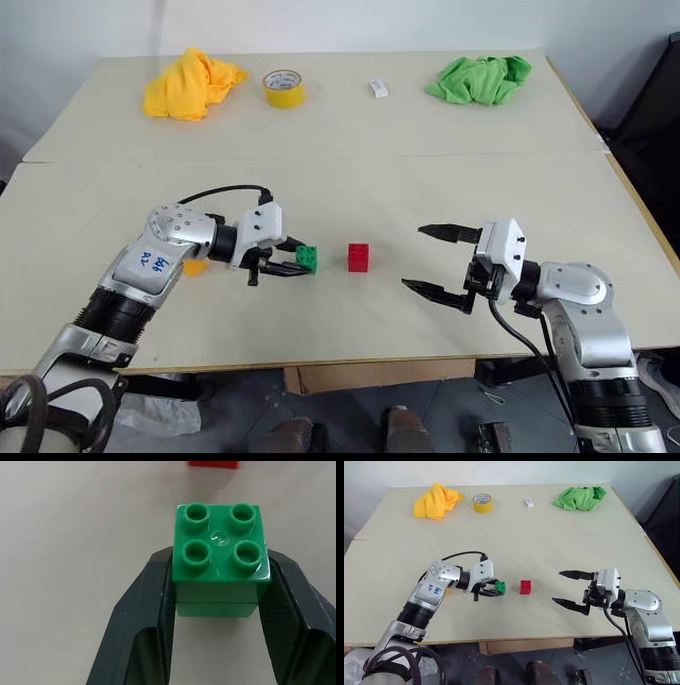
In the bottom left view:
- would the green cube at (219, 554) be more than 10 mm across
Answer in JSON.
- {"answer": true}
